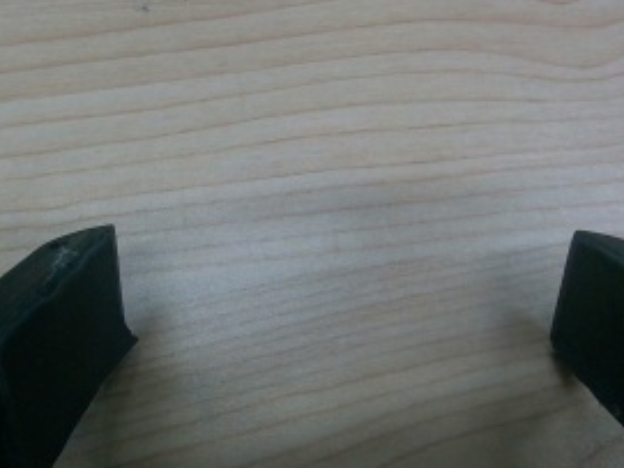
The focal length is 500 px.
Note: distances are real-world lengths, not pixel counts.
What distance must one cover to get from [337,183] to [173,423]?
0.063 metres

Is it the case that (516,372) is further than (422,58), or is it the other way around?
(422,58)

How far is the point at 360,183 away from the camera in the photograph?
0.389 ft

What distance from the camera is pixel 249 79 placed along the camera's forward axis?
0.133m

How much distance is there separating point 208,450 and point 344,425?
0.085 feet

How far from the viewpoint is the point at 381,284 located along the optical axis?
0.107 metres

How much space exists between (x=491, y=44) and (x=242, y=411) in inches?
4.50

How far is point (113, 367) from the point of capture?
92mm

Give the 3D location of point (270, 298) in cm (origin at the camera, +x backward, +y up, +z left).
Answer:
(-10.6, -1.4, 0.9)

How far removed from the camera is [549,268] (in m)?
0.109

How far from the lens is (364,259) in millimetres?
110

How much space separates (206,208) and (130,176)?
0.021m

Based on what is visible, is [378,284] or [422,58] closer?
[378,284]

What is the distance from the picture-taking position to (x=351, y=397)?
9.6 centimetres

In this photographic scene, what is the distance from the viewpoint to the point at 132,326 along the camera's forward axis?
0.103 metres

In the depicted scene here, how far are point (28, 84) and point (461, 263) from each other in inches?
4.76

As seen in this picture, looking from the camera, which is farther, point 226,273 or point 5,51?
point 5,51

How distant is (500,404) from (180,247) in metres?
0.073

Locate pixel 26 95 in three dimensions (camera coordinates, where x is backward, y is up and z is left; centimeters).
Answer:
(-13.0, 3.7, 7.6)

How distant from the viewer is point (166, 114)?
0.128 metres

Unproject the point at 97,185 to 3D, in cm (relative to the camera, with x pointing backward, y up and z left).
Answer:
(-11.8, 1.2, 5.1)
